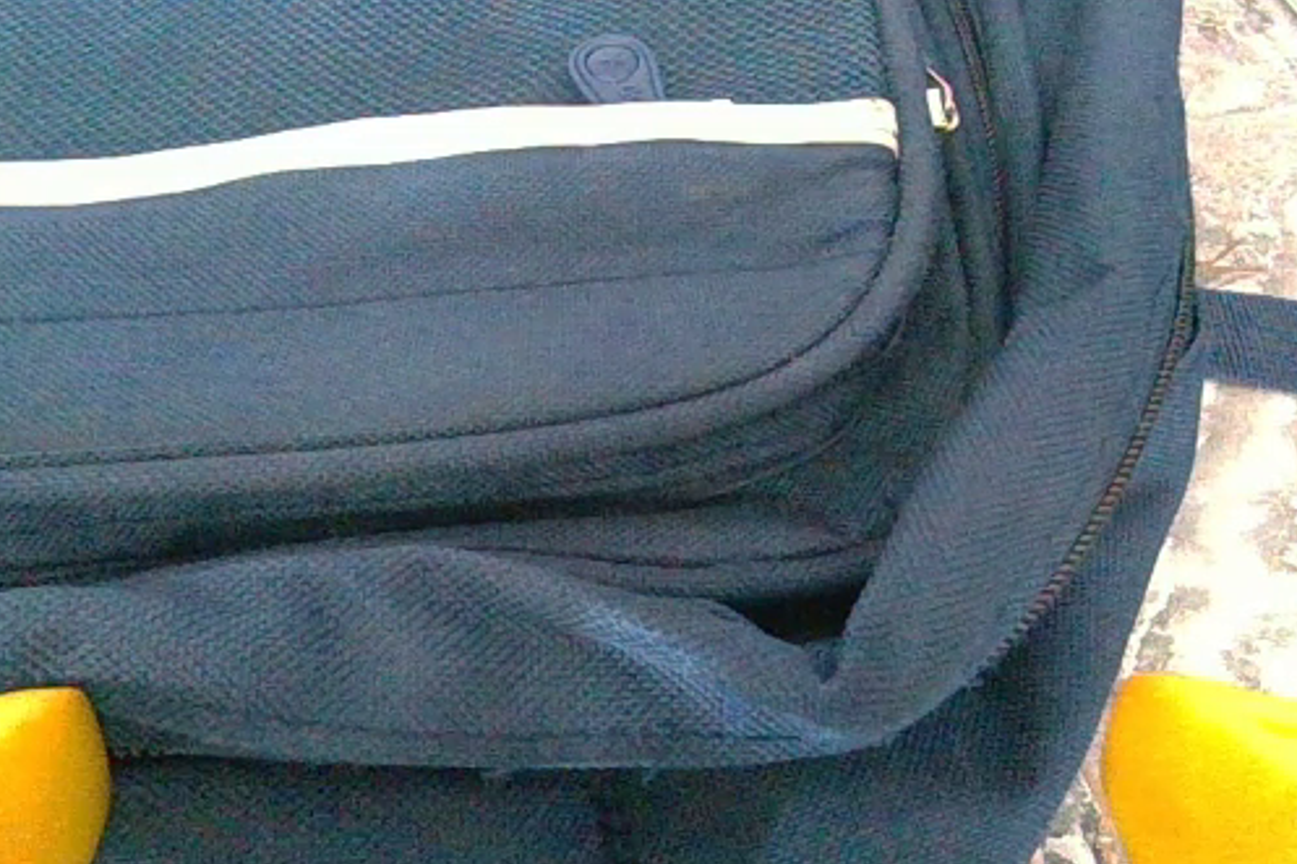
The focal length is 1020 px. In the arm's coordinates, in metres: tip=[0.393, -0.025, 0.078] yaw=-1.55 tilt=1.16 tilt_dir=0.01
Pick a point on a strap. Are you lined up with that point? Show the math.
Strap: pixel (1277, 345)
Where the gripper would land if it went straight down: (604, 741)
Offset right in the image ~ 0.136 m
Offset up in the image ~ 0.094 m
Image right, in the arm's axes = (cos(yaw), sin(yaw)) = (cos(-1.55), sin(-1.55)) = (0.021, -1.000)
Image up, in the arm's axes = (-sin(yaw), cos(yaw)) = (1.000, 0.021)
Move = offset right * image right + offset up * image up = 0.136 * (0.021, -1.000) + 0.094 * (1.000, 0.021) = (0.097, -0.134) m
Goal = tip + move = (0.393, -0.025) + (0.097, -0.134) = (0.490, -0.159) m
Length of the move = sqrt(0.097**2 + (-0.134)**2) = 0.165 m
Lined up (within 0.02 m)? 0.165 >= 0.02, so no
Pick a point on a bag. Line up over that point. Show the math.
Bag: pixel (476, 262)
Where the gripper would land if it went straight down: (604, 741)
Offset right in the image ~ -0.016 m
Offset up in the image ~ 0.063 m
Image right, in the arm's axes = (cos(yaw), sin(yaw)) = (cos(-1.55), sin(-1.55)) = (0.021, -1.000)
Image up, in the arm's axes = (-sin(yaw), cos(yaw)) = (1.000, 0.021)
Move = offset right * image right + offset up * image up = -0.016 * (0.021, -1.000) + 0.063 * (1.000, 0.021) = (0.063, 0.017) m
Goal = tip + move = (0.393, -0.025) + (0.063, 0.017) = (0.456, -0.008) m
Length of the move = sqrt(0.063**2 + 0.017**2) = 0.065 m
Already lined up (within 0.02 m)? 0.065 >= 0.02, so no
